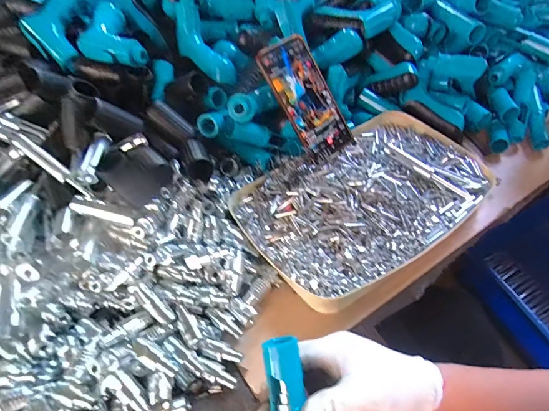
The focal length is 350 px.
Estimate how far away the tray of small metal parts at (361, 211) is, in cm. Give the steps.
Opposite edges: (278, 275), (467, 151)
Physical size ≈ 31.6 cm
Size in pixels = √((467 - 278)² + (275 - 151)²) = 226 px
Distance from the camera = focal length · physical size / size in pixels = 350 · 31.6 / 226 = 48.9 cm
